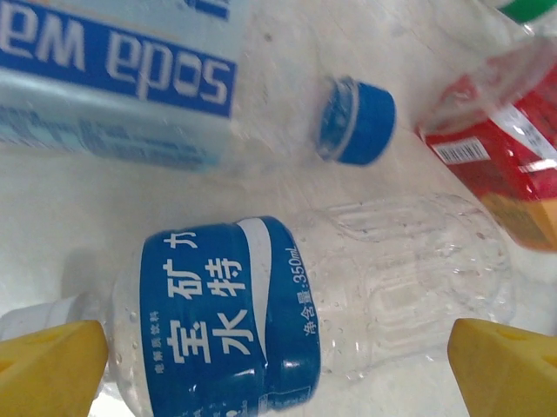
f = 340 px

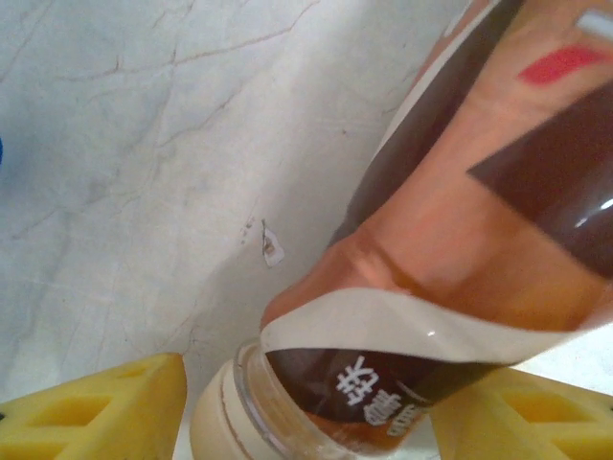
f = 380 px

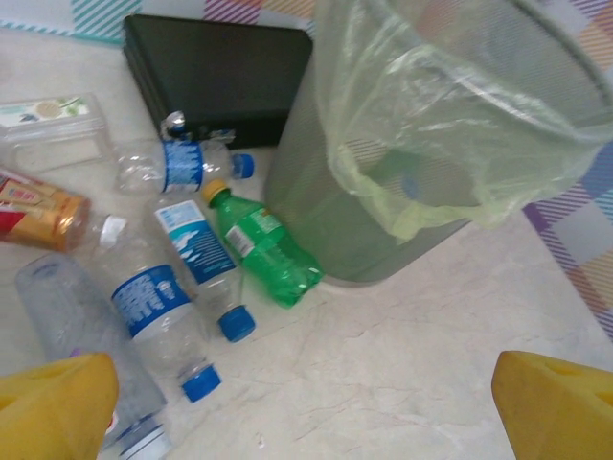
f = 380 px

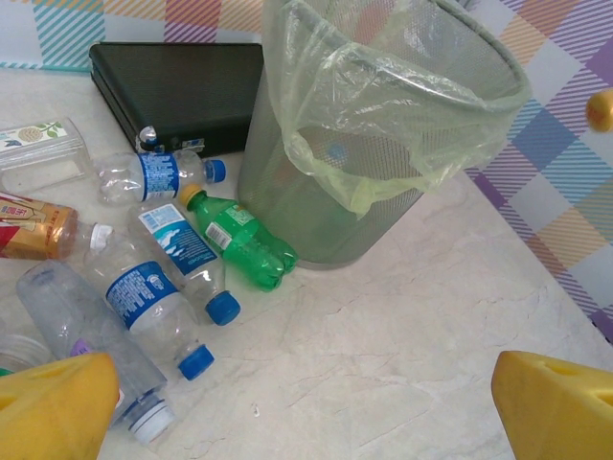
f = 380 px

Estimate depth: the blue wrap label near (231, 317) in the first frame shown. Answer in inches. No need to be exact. Close to 3 inches.
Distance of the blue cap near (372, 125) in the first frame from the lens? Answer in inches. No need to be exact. 5 inches from the camera.
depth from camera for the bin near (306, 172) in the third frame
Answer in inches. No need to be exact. Around 14 inches.
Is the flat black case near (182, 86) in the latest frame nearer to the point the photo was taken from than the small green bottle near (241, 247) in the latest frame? no
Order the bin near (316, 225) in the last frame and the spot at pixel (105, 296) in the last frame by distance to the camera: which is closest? That's the spot at pixel (105, 296) in the last frame.
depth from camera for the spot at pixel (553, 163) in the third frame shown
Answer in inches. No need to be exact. Estimated at 10 inches.
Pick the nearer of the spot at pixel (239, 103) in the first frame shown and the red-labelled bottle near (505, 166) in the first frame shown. The spot at pixel (239, 103) in the first frame shown is closer to the camera.
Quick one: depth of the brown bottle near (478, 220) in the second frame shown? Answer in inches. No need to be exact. Looks like 2 inches.
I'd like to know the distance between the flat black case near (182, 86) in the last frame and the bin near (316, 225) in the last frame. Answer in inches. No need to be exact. The distance is about 11 inches.
